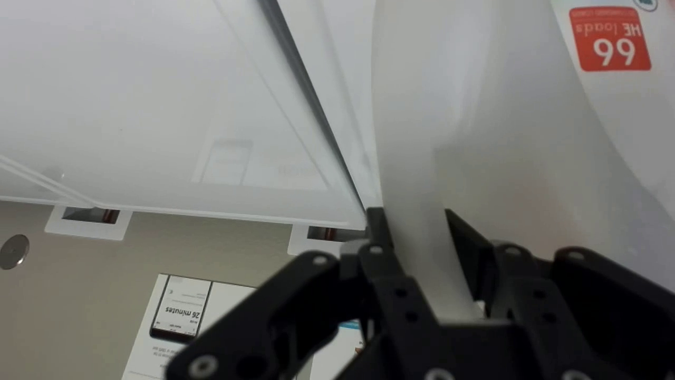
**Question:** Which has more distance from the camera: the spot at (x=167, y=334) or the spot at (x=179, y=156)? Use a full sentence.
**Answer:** Of the pair the spot at (x=179, y=156) and the spot at (x=167, y=334), the one farther out is the spot at (x=167, y=334).

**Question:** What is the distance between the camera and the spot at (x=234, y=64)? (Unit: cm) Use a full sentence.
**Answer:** In camera coordinates, the spot at (x=234, y=64) has a depth of 35.9 cm.

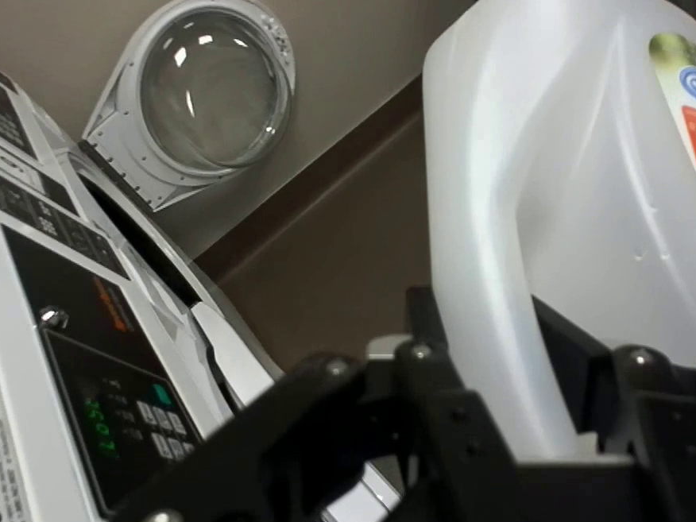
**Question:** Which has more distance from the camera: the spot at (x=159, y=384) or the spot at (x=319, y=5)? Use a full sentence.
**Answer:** Of the pair the spot at (x=319, y=5) and the spot at (x=159, y=384), the one farther out is the spot at (x=319, y=5).

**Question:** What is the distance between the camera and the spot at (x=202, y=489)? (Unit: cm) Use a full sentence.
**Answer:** In camera coordinates, the spot at (x=202, y=489) has a depth of 8.7 cm.

